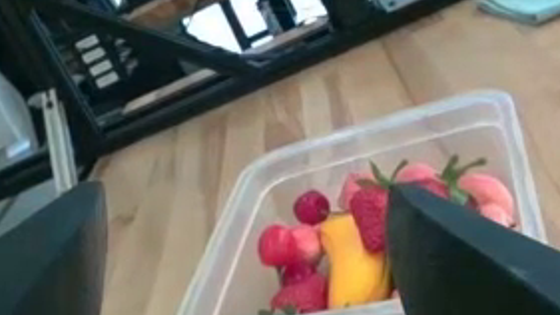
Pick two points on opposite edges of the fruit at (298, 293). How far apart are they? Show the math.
Real span ~ 2.7 cm
Endpoints: (276, 293), (325, 293)
Span in pixels = 325 - 276 = 49 px
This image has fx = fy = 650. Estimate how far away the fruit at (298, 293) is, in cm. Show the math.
Depth = focal length * real span / span in pixels = 650 * 2.7 / 49 = 35.8 cm
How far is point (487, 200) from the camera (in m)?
0.351
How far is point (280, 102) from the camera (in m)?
0.687
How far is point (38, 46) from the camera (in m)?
0.785
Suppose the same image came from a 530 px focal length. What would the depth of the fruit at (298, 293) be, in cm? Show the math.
Depth = focal length * real span / span in pixels = 530 * 2.7 / 49 = 29.2 cm
